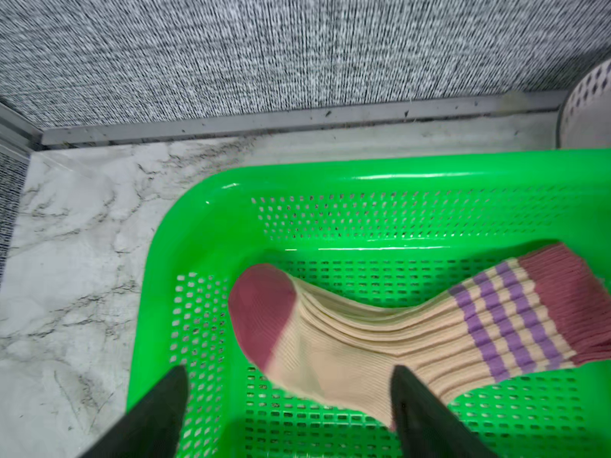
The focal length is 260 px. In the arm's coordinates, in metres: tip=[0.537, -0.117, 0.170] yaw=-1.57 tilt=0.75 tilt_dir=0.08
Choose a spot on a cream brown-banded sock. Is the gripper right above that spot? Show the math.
Cream brown-banded sock: at (531, 317)
Where the gripper would land: (294, 342)
Offset right in the picture ≈ 0.193 m
Offset up in the picture ≈ 0.019 m
Picture right, in the arm's axes = (cos(yaw), sin(yaw)) = (cos(-1.57), sin(-1.57)) = (0.001, -1.000)
Picture up, in the arm's axes = (-sin(yaw), cos(yaw)) = (1.000, 0.001)
Move = offset right · picture right + offset up · picture up = 0.193 · (0.001, -1.000) + 0.019 · (1.000, 0.001) = (0.019, -0.193) m
Goal = tip + move = (0.537, -0.117) + (0.019, -0.193) = (0.556, -0.310) m
Distance to move = √(0.019² + (-0.193)²) = 0.194 m
Lined up (within 0.02 m)? 0.194 ≥ 0.02, so no
